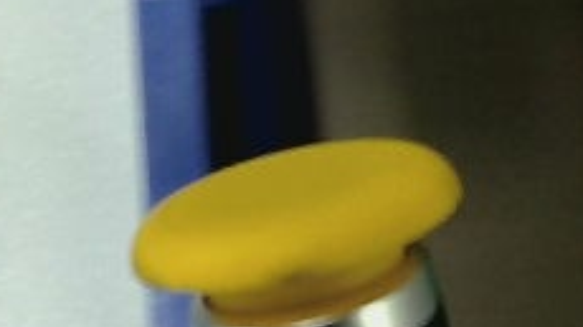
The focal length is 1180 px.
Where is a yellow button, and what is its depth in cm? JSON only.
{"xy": [300, 231], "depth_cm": 13.7}
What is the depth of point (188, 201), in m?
0.150
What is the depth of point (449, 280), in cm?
36.0
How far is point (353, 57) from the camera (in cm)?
35.6
